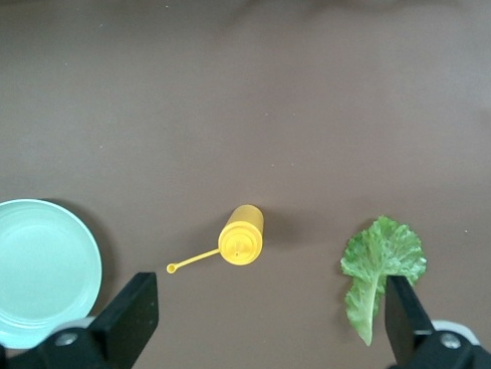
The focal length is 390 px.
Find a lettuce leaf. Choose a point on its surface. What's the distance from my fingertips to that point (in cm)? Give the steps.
Where the fingertips would meet: at (275, 284), depth ≈ 16.4 cm
Lettuce leaf: at (386, 248), depth ≈ 55.9 cm
Forward = object depth - fingertip depth = 55.9 - 16.4 = 39.5 cm
Right of the fingertips ≈ 13.3 cm
Down from the fingertips ≈ 9.3 cm
Straight-line distance = √(forward² + right² + down²) = √(39.5² + 13.3² + 9.3²) = 42.7 cm
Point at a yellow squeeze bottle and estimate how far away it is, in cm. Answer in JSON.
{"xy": [241, 235], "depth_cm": 41.3}
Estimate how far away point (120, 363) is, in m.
0.12
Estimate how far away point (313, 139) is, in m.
0.57
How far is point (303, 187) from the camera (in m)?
0.57
